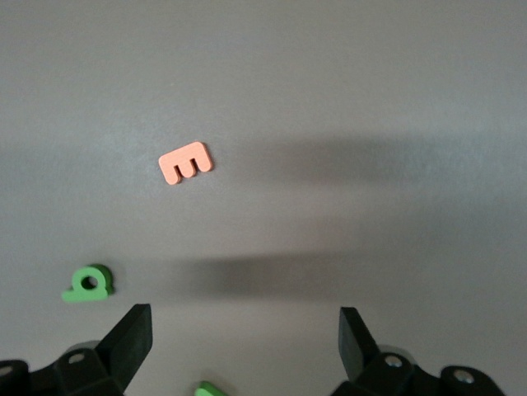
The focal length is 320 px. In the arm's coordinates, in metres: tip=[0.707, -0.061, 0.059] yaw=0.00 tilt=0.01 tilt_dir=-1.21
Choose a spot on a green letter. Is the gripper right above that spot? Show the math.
Green letter: at (89, 284)
Spot straight below the gripper: (251, 280)
Gap right in the picture ~ -0.116 m
Gap up in the picture ~ 0.000 m
Picture right, in the arm's axes = (cos(yaw), sin(yaw)) = (cos(0.00), sin(0.00)) = (1.000, 0.000)
Picture up, in the arm's axes = (-sin(yaw), cos(yaw)) = (0.000, 1.000)
Move = gap right * picture right + gap up * picture up = -0.116 * (1.000, 0.000) + 0.000 * (0.000, 1.000) = (-0.116, 0.000) m
Goal = tip + move = (0.707, -0.061) + (-0.116, 0.000) = (0.591, -0.061) m
Length of the move = sqrt((-0.116)**2 + 0.000**2) = 0.116 m
Lined up (within 0.02 m)? 0.116 >= 0.02, so no
